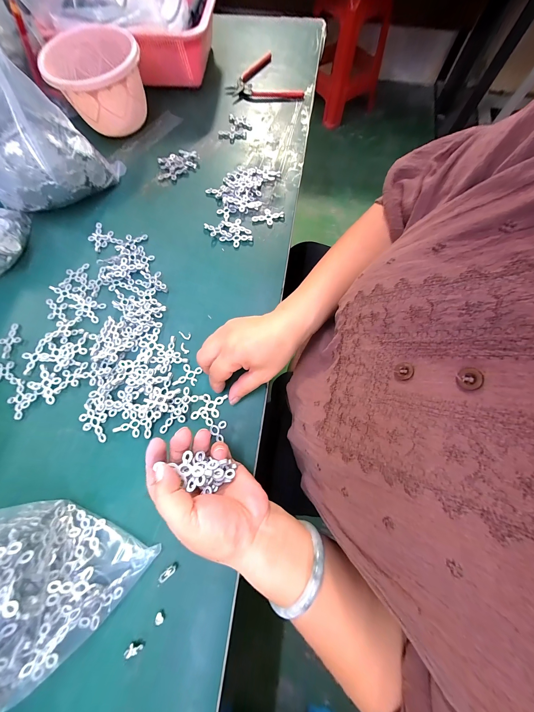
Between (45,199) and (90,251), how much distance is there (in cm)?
9.2

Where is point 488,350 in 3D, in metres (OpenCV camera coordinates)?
(0.122, -0.003, 0.132)

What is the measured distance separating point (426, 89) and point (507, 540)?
8.613 feet

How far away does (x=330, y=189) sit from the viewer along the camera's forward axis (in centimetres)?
143.2

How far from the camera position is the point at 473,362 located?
0.14 m

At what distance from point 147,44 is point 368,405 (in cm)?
65.4

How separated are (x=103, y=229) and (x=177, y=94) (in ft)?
1.08

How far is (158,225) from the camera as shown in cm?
37.1

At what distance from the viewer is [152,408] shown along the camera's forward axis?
276mm

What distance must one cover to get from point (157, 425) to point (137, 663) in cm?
20.5

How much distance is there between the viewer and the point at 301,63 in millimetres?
494

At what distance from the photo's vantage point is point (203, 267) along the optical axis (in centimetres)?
34.8

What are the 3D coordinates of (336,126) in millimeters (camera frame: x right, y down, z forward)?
(431, -1423, 1482)

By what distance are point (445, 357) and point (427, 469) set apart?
2.68 inches

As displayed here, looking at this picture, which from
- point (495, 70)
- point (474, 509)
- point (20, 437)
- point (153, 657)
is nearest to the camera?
point (474, 509)

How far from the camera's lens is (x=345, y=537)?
0.604ft

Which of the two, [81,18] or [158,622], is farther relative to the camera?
[81,18]

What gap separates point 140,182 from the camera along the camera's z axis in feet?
1.30

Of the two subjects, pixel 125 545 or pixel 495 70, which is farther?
pixel 495 70

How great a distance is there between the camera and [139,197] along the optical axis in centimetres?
39.0

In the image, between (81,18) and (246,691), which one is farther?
(246,691)

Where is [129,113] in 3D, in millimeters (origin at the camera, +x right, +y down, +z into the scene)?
(-225, -399, 392)

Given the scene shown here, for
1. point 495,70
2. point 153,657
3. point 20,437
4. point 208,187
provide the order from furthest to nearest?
point 495,70 → point 208,187 → point 20,437 → point 153,657
